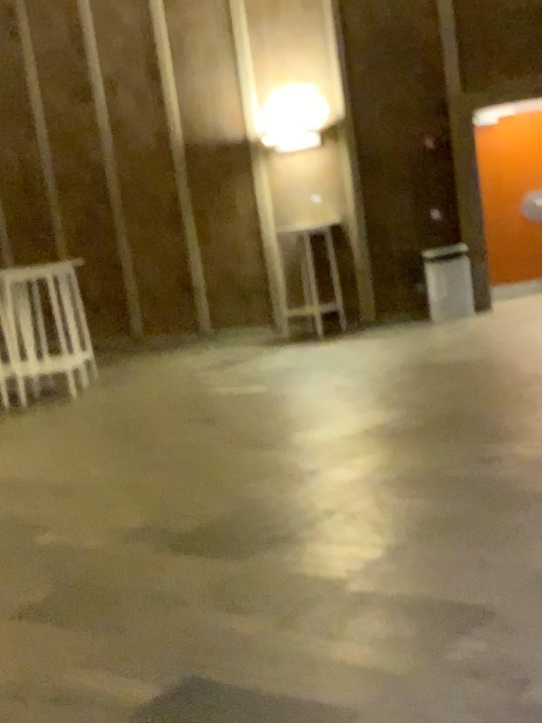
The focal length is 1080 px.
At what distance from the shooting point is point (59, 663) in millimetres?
3267

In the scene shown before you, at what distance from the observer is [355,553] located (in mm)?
3991

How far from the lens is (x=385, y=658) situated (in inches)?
118

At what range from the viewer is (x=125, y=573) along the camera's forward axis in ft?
13.4

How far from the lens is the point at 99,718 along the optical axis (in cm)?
285

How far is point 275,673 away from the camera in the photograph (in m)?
2.98

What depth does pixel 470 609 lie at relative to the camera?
10.8 ft
